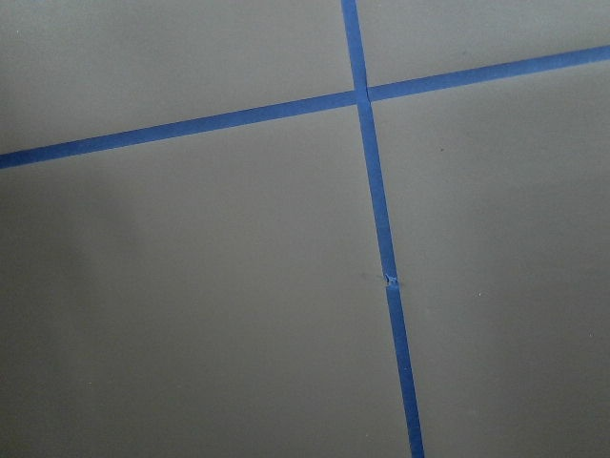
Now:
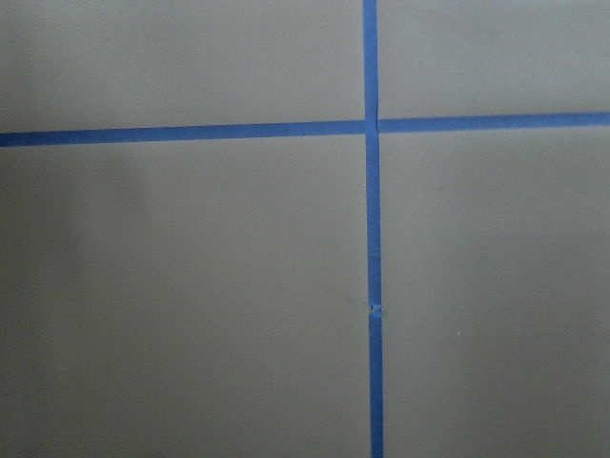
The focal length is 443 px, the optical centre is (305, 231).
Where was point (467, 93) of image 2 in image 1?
[456, 46]
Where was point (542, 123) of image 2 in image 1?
[538, 67]
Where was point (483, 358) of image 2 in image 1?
[508, 316]
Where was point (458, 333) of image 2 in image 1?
[480, 294]
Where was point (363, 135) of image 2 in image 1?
[355, 106]
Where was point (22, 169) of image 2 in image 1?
[16, 190]
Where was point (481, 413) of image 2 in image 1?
[513, 372]
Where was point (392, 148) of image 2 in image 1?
[386, 115]
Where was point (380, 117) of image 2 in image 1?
[370, 85]
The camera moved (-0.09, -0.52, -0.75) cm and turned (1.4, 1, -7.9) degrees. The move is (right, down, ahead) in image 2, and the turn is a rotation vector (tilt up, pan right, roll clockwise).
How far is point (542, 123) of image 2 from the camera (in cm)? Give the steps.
Same point in image 1: (538, 67)
Lens distortion: small
Without the rotation = (538, 67) rotated by (-1.4, -1, 7.9) degrees = (546, 113)
Disparity in y = 113 - 123 = -10 px
Pixels from centre = 113 - 231 = -118 px
Depth = (focal length * move down - pixels from centre * move ahead) / disparity = (443 * (-0.52) - (-118) * (-0.75)) / (-10) = (-230.36 - 88.5) / (-10) = -318.86 / (-10) = 31.9 cm
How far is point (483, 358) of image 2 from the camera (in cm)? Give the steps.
Same point in image 1: (508, 316)
Lens distortion: small
Without the rotation = (508, 316) rotated by (-1.4, -1, 7.9) degrees = (486, 353)
Disparity in y = 353 - 358 = -5 px, too small to triangulate
Depth ~ 33.5 cm
